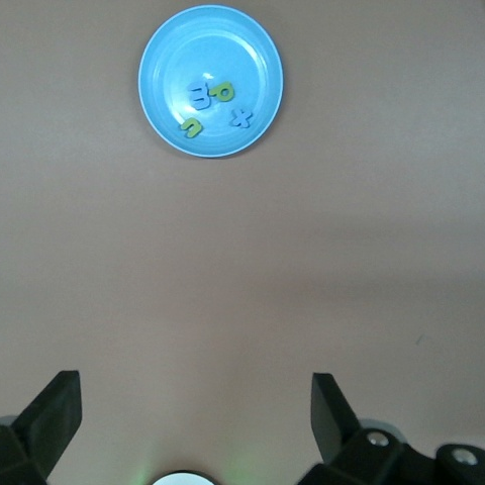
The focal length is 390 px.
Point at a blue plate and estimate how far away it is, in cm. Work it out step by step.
Location: (211, 68)
Edges: (138, 81), (282, 81)
Span in pixels = 282 - 138 = 144 px
True span ~ 19.8 cm
Depth = focal length * true span / span in pixels = 390 * 19.8 / 144 = 53.6 cm
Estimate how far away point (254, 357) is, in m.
0.638
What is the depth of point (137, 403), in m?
0.658
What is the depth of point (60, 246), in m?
0.609
